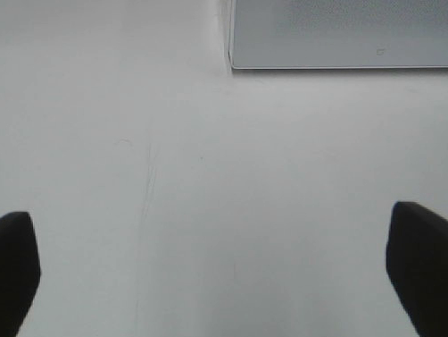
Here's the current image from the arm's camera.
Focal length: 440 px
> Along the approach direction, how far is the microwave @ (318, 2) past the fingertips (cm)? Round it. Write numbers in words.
Thirty-nine centimetres
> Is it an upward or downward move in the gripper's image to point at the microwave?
Up
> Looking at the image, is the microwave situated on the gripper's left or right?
Right
